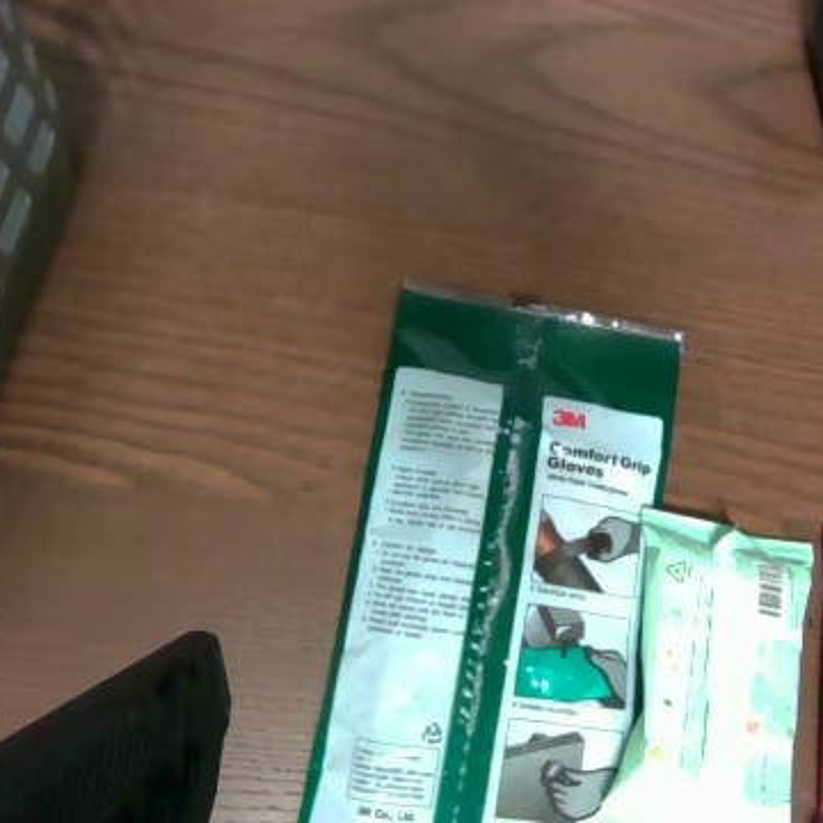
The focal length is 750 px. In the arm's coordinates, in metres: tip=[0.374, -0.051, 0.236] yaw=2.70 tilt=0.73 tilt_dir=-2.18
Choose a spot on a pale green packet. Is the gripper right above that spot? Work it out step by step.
Pale green packet: pixel (728, 579)
Where the gripper would land: (437, 629)
Gap right in the picture ~ 0.127 m
Gap up in the picture ~ 0.022 m
Picture right, in the arm's axes = (cos(yaw), sin(yaw)) = (cos(2.70), sin(2.70)) = (-0.904, 0.427)
Picture up, in the arm's axes = (-sin(yaw), cos(yaw)) = (-0.427, -0.904)
Move = gap right * picture right + gap up * picture up = 0.127 * (-0.904, 0.427) + 0.022 * (-0.427, -0.904) = (-0.124, 0.034) m
Target = tip + move = (0.374, -0.051) + (-0.124, 0.034) = (0.250, -0.017) m
Length of the move = sqrt((-0.124)**2 + 0.034**2) = 0.129 m
Lined up (within 0.02 m)? 0.129 >= 0.02, so no
